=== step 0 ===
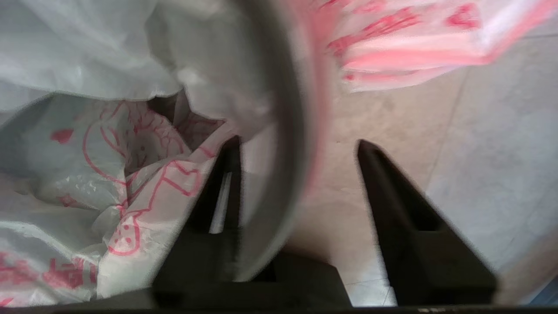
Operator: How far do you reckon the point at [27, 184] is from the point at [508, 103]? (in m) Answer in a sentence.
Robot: Between the point at [27, 184] and the point at [508, 103], the distance is 0.616 metres.
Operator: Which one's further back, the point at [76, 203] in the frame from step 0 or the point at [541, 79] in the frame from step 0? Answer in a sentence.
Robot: Of the point at [76, 203] in the frame from step 0 and the point at [541, 79] in the frame from step 0, the one farther from the camera is the point at [541, 79] in the frame from step 0.
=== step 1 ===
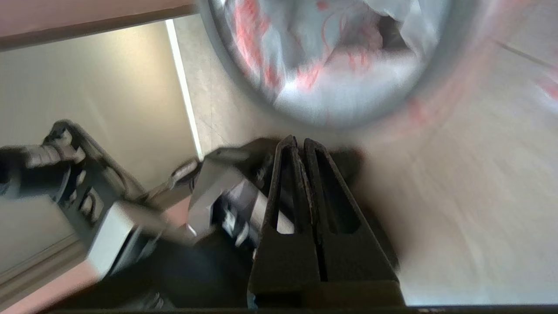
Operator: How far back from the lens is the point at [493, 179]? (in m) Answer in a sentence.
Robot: The point at [493, 179] lies at roughly 0.438 metres from the camera.
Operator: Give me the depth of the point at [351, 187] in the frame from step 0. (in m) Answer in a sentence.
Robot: The distance from the camera to the point at [351, 187] in the frame from step 0 is 0.523 metres.
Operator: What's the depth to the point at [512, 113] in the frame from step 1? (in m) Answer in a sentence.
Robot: The scene depth at the point at [512, 113] in the frame from step 1 is 0.381 metres.
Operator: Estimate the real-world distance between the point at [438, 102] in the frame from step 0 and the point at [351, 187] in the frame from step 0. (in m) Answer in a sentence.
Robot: Between the point at [438, 102] in the frame from step 0 and the point at [351, 187] in the frame from step 0, the distance is 0.203 metres.
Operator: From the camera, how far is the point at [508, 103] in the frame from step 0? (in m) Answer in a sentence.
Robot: The point at [508, 103] in the frame from step 0 appears at a camera distance of 0.455 metres.
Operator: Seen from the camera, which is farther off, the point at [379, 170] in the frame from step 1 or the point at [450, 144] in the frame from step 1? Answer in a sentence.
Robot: Measured from the camera, the farther of the point at [379, 170] in the frame from step 1 and the point at [450, 144] in the frame from step 1 is the point at [379, 170] in the frame from step 1.
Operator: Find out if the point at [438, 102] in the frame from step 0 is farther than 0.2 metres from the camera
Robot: Yes.
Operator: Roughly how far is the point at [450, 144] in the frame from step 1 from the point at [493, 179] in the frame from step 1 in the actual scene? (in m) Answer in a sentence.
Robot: Between the point at [450, 144] in the frame from step 1 and the point at [493, 179] in the frame from step 1, the distance is 0.083 metres.
